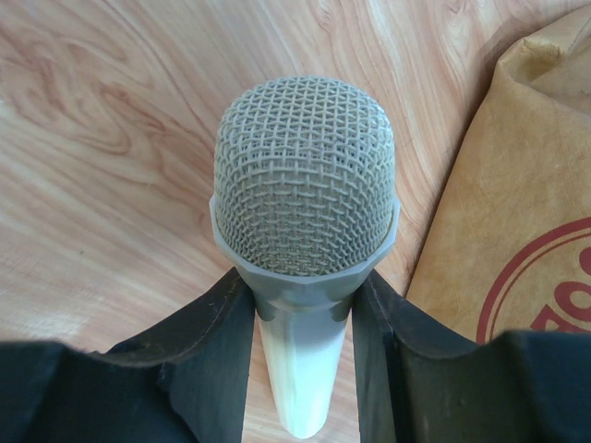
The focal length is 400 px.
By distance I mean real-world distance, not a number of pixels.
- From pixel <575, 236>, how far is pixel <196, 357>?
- about 19.7 cm
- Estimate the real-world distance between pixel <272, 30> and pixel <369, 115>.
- about 7.8 cm
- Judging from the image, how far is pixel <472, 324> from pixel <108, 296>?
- about 19.8 cm
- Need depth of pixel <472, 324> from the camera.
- about 23.4 cm
